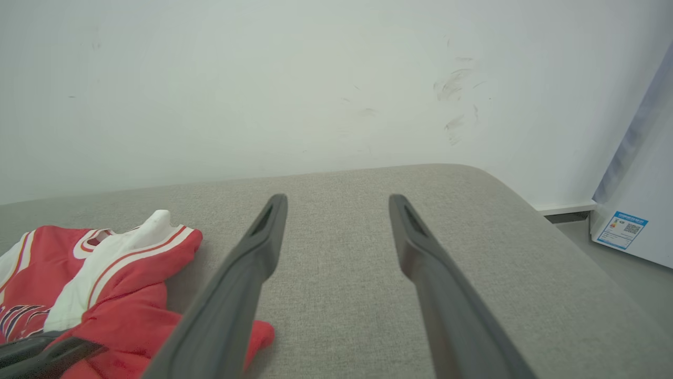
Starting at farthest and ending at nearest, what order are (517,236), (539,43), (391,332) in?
(539,43) → (517,236) → (391,332)

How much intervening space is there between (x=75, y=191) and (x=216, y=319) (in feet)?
2.846

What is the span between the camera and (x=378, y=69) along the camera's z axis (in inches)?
21.42

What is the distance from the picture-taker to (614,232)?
2.340 ft

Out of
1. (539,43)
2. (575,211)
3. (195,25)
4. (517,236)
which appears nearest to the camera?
(517,236)

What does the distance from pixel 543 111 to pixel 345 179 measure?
1.815ft

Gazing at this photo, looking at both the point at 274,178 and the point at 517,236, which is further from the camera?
the point at 274,178

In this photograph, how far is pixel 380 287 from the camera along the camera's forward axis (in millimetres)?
258

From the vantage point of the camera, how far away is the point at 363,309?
240mm

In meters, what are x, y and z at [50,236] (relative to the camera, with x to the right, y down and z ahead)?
(-0.354, 0.063, 0.299)

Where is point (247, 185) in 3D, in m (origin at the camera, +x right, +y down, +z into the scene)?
(-0.156, -0.002, 0.458)

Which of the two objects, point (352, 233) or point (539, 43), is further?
point (539, 43)

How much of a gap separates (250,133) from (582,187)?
3.213 feet

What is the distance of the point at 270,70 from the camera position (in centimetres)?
52.9

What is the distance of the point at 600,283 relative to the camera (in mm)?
257

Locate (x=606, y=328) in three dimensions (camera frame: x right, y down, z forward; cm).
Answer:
(24.8, 13.0, 21.6)

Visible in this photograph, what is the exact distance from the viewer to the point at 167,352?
53 millimetres

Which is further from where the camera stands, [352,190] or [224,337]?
[352,190]

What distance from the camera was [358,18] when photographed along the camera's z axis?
0.494 meters

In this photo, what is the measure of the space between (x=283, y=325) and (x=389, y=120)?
19.70 inches

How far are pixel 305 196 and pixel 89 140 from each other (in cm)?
56.5

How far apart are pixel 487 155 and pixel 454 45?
299mm

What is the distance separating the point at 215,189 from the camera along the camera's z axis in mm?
450
